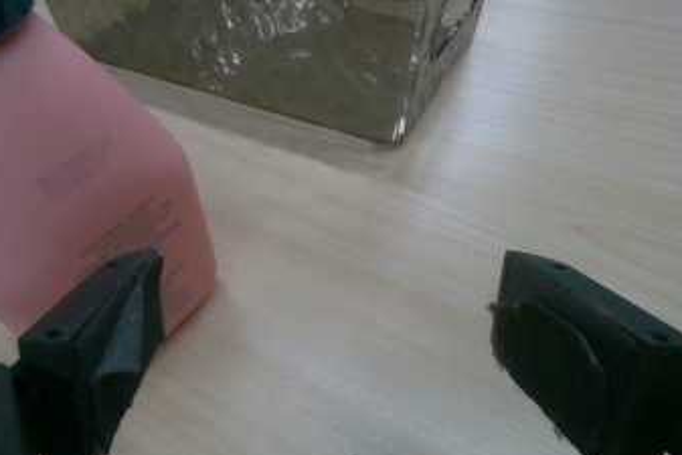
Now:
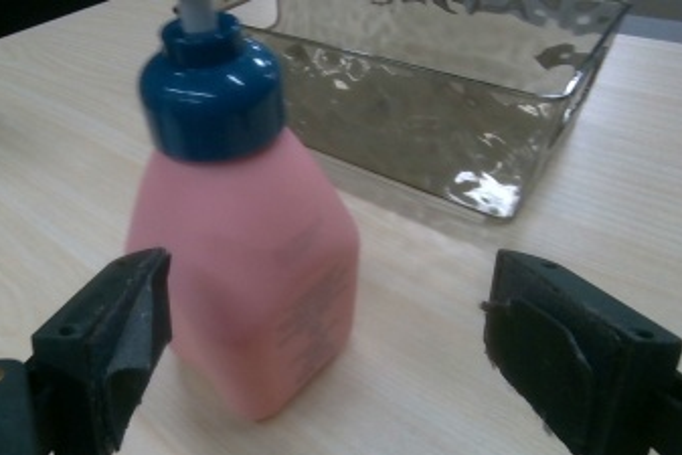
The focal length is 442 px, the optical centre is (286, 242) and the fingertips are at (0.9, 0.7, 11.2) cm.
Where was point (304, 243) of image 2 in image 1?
[88, 169]
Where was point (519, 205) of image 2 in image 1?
[407, 127]
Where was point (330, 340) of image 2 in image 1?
[181, 287]
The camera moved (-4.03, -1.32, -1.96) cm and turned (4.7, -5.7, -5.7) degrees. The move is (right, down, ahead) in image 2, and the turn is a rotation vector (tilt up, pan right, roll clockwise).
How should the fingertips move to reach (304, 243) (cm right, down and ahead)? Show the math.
In image 1: (88, 169)
Lens distortion: small
Without the rotation = (88, 169) rotated by (-4.7, 5.7, 5.7) degrees = (147, 192)
Shift in x = 147 - 304 = -157 px
Pixels from centre = 147 - 286 = -139 px
Depth = (focal length * move right - pixels from centre * move ahead) / shift = (442 * (-4.03) - (-139) * (-1.96)) / (-157) = (-1781.26 - 272.44) / (-157) = -2053.7 / (-157) = 13.1 cm
Right of the camera = (x - centre x) * depth / focal length = (304 - 286) * 13.1 / 442 = 0.5 cm
Down from the camera = (y - centre y) * depth / focal length = (243 - 242) * 13.1 / 442 = 0.0 cm
From the fingertips = (right, down, depth) - fingertips = (0.5, 0.0, 13.1) - (0.9, 0.7, 11.2) = (-0.4, -0.7, 1.9) cm
Would closing now pinch that exact spot? no
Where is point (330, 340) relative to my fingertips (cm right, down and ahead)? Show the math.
In image 1: (181, 287)
Lens distortion: small
Without the rotation = (181, 287) rotated by (-4.7, 5.7, 5.7) degrees = (220, 314)
Shift in x = 220 - 330 = -110 px
Pixels from centre = 220 - 286 = -66 px
Depth = (focal length * move right - pixels from centre * move ahead) / shift = (442 * (-4.03) - (-66) * (-1.96)) / (-110) = (-1781.26 - 129.36) / (-110) = -1910.62 / (-110) = 17.4 cm
Right of the camera = (x - centre x) * depth / focal length = (330 - 286) * 17.4 / 442 = 1.7 cm
Down from the camera = (y - centre y) * depth / focal length = (340 - 242) * 17.4 / 442 = 3.9 cm
From the fingertips = (right, down, depth) - fingertips = (1.7, 3.9, 17.4) - (0.9, 0.7, 11.2) = (0.8, 3.2, 6.2) cm
Would closing now pinch that exact spot? no
